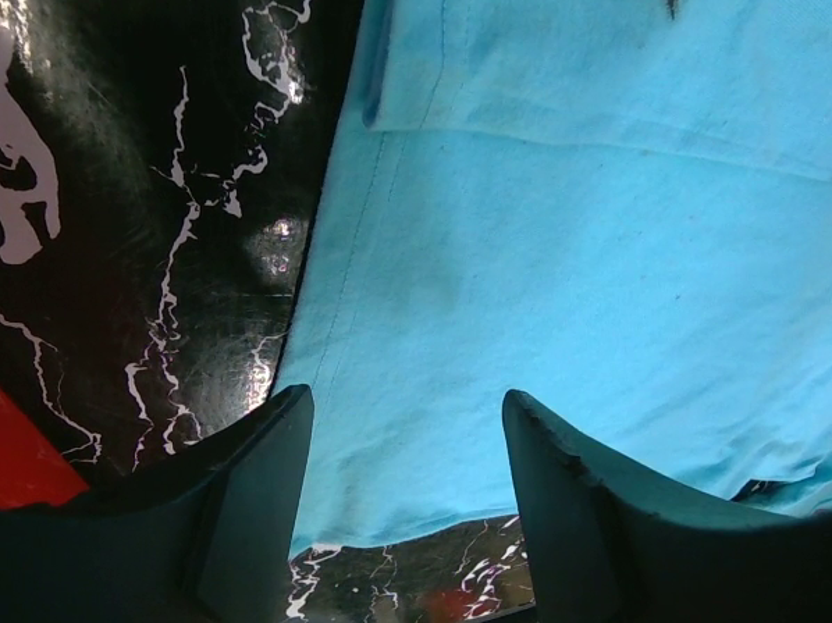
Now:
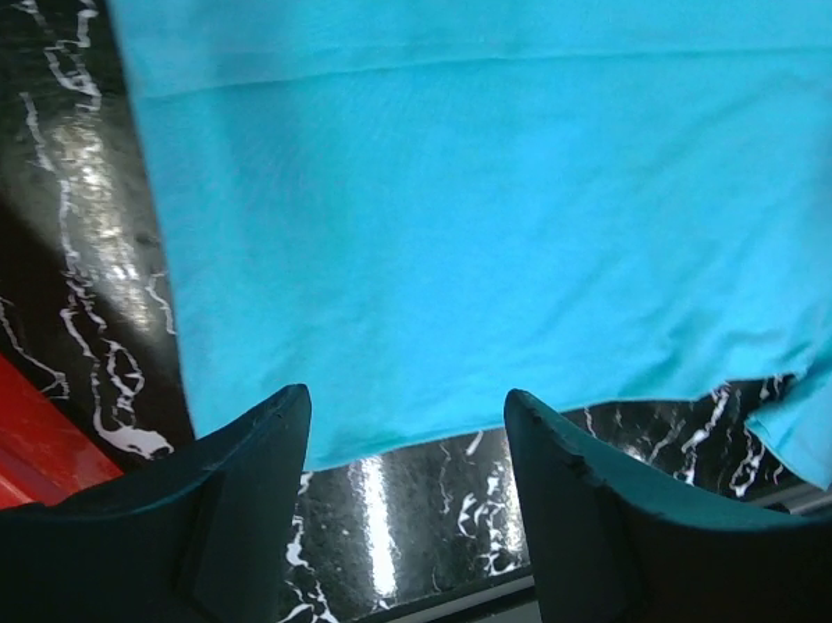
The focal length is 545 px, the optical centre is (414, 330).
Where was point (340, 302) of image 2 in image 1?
[466, 390]
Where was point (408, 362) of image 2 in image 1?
[500, 450]
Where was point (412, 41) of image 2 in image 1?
[696, 125]
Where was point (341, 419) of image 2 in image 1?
[407, 497]
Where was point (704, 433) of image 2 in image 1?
hidden
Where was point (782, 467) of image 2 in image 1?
hidden
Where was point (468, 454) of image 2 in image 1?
[503, 527]
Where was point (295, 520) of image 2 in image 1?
[310, 579]
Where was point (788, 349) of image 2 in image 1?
[801, 460]
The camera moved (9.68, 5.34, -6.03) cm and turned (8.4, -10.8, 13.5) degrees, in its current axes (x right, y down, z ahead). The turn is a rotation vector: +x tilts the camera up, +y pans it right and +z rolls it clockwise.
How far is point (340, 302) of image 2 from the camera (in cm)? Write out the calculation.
In image 1: (466, 390)
Lens distortion: small
Without the rotation = (466, 390) rotated by (-8.4, 10.8, -13.5) degrees = (598, 449)
Parallax in x = 598 - 340 = 258 px
Pixels from centre = 598 - 414 = 184 px
Depth = (focal length * move right - pixels from centre * move ahead) / parallax = (545 * 9.68 - 184 * (-6.03)) / 258 = (5275.6 - (-1109.52)) / 258 = 6385.12 / 258 = 24.7 cm
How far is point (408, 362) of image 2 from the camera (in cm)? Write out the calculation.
In image 1: (500, 450)
Lens distortion: small
Without the rotation = (500, 450) rotated by (-8.4, 10.8, -13.5) degrees = (654, 507)
Parallax in x = 654 - 408 = 246 px
Pixels from centre = 654 - 414 = 240 px
Depth = (focal length * move right - pixels from centre * move ahead) / parallax = (545 * 9.68 - 240 * (-6.03)) / 246 = (5275.6 - (-1447.2)) / 246 = 6722.8 / 246 = 27.3 cm
